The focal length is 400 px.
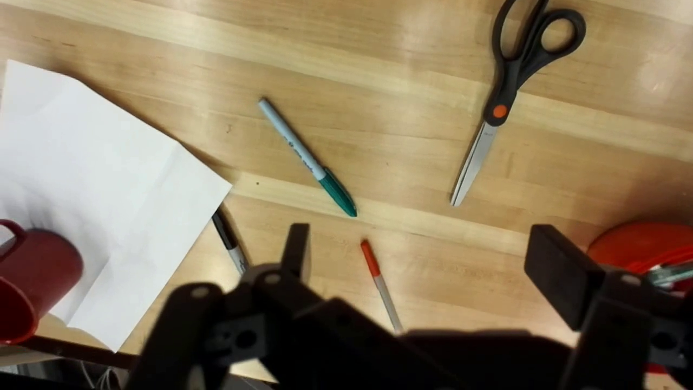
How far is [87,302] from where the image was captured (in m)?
0.466

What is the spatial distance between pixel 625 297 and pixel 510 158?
0.925 ft

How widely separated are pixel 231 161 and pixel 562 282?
1.048 ft

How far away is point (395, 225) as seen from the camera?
0.409 metres

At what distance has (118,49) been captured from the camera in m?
0.347

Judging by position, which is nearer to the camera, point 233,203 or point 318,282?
point 233,203

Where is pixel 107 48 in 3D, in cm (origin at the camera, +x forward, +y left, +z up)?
(34.7, 21.0, 12.9)

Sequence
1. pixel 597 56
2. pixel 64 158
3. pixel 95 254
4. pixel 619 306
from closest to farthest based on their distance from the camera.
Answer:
pixel 619 306, pixel 597 56, pixel 64 158, pixel 95 254

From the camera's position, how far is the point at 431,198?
0.394 meters

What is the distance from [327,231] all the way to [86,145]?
24.9 centimetres

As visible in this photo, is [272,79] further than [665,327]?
Yes

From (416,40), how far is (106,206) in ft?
1.141

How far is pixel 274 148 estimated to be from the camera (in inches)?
14.89

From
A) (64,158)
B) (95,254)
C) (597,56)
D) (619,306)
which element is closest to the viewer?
(619,306)

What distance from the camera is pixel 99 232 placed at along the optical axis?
42.7cm

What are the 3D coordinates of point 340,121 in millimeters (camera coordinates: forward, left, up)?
(363, 7, 68)

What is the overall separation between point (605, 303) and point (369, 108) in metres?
0.284

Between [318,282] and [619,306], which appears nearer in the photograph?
[619,306]

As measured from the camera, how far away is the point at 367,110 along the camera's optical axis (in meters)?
0.358

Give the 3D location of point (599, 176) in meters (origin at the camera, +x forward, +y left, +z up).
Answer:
(0.375, -0.237, 0.018)

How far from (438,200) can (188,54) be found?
0.266 metres

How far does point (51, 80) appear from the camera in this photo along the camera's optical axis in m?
0.355

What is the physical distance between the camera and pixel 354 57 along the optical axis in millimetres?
339
